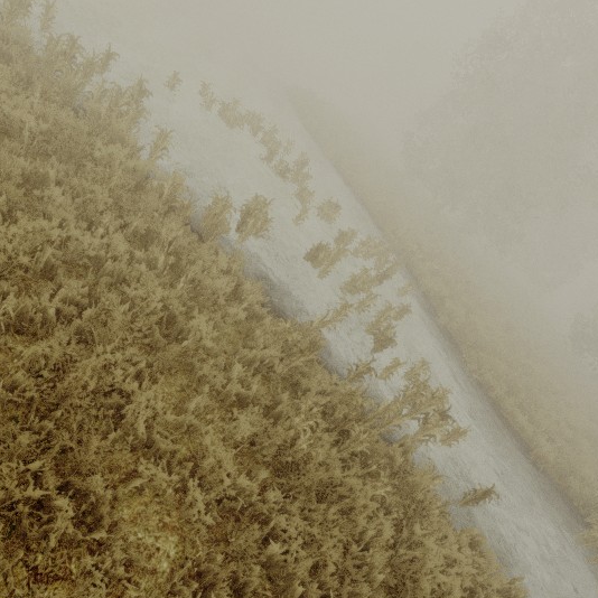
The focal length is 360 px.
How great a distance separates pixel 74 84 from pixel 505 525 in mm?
11642

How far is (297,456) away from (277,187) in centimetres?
936

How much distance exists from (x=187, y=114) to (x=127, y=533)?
36.2 ft

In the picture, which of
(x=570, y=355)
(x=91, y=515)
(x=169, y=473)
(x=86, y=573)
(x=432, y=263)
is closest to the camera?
(x=86, y=573)

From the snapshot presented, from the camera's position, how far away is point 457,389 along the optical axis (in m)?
10.2

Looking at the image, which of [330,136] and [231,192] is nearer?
[231,192]

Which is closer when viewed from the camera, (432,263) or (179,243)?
(179,243)

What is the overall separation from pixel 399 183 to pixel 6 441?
2972cm

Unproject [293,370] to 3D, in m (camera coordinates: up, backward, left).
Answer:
(-1.08, -5.55, 0.08)

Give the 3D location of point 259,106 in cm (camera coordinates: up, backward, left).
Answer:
(936, -1706, 193)

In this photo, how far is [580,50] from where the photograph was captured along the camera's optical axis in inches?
825

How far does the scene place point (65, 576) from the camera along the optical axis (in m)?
2.75

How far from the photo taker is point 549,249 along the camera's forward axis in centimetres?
3320

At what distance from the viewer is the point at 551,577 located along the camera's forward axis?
24.0 ft

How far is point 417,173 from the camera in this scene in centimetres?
2769

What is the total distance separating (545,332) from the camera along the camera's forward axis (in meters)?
27.1

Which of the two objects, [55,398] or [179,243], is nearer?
[55,398]

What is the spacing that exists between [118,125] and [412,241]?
12491 mm

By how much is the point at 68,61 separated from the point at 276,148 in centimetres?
681

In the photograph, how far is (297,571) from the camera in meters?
3.57

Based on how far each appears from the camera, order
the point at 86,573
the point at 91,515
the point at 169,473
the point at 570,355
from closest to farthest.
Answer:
1. the point at 86,573
2. the point at 91,515
3. the point at 169,473
4. the point at 570,355

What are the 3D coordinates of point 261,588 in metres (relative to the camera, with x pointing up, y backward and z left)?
(-2.65, -3.40, 0.34)

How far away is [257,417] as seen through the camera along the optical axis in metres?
4.39
